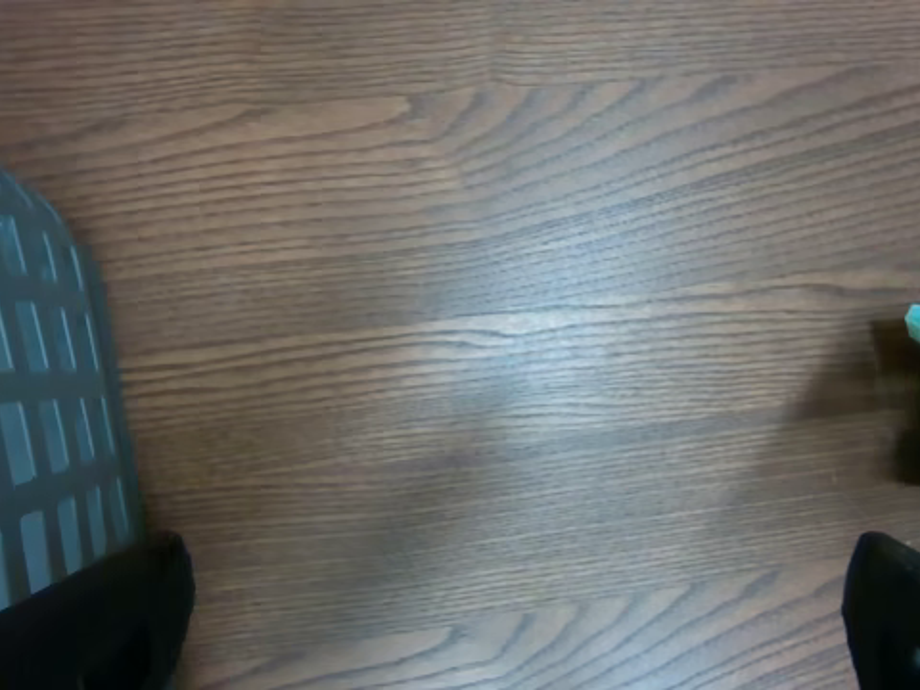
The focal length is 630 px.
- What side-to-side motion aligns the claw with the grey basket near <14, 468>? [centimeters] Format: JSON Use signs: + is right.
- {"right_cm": -15.8}
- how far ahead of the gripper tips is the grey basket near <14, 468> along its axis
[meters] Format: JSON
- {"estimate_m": 0.090}
